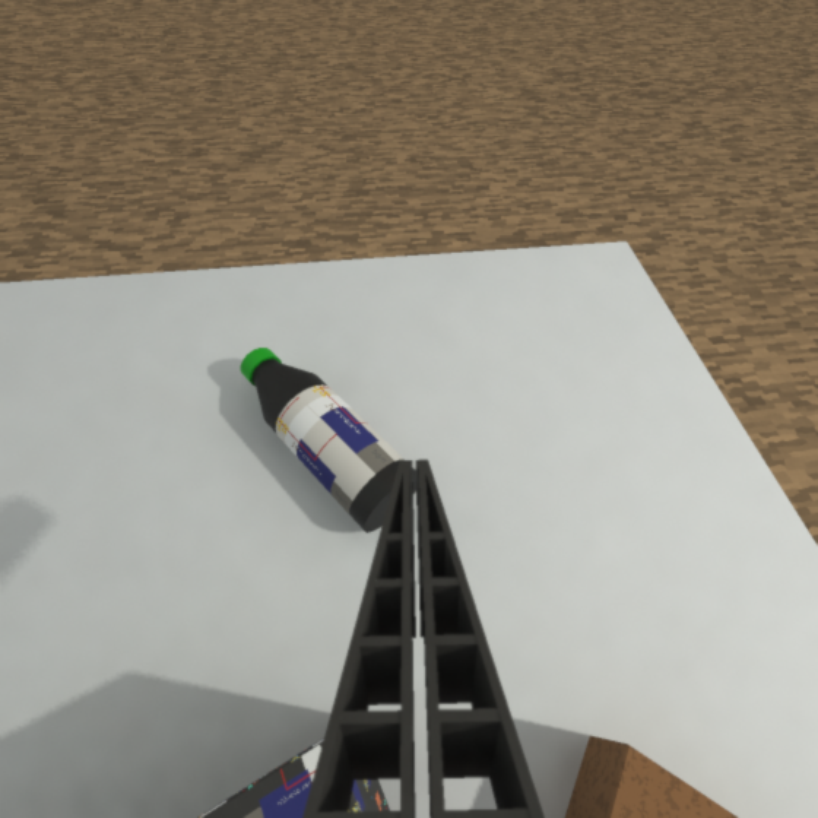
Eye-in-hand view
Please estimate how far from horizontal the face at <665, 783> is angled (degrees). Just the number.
0
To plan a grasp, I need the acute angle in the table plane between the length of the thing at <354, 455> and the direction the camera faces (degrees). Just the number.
46
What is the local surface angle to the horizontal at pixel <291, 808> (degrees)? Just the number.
0
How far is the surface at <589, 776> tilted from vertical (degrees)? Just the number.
0
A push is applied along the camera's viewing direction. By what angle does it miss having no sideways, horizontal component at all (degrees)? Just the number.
33
